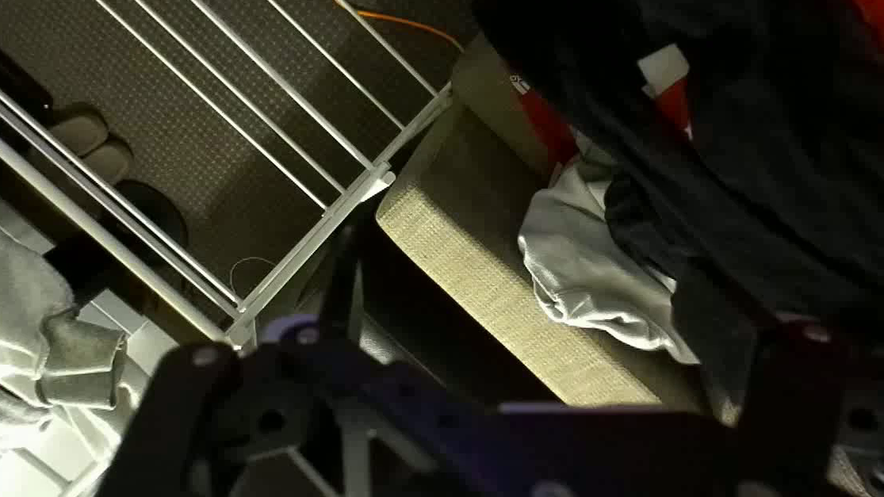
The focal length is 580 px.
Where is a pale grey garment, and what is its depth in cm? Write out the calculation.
Location: (600, 292)
Edge pixels: (545, 310), (635, 262)
Apparent span = sqrt((635 - 545)^2 + (310 - 262)^2) = 102 px
True span: about 13.1 cm
Depth = focal length * true span / apparent span = 580 * 13.1 / 102 = 74.5 cm
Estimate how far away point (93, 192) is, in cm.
63.3
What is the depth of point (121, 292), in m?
1.755
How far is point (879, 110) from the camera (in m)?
0.442
